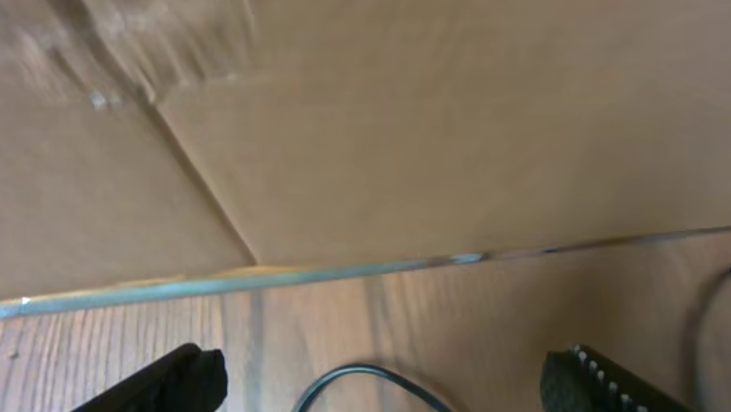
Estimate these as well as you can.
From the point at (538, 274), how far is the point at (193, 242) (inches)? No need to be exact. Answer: about 8 inches
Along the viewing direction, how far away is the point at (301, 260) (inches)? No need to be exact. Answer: about 10 inches
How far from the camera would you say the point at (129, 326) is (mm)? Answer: about 255 millimetres
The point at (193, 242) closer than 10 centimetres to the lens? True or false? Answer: false
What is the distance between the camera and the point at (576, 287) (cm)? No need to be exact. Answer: about 27 centimetres
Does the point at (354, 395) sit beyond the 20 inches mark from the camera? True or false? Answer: false
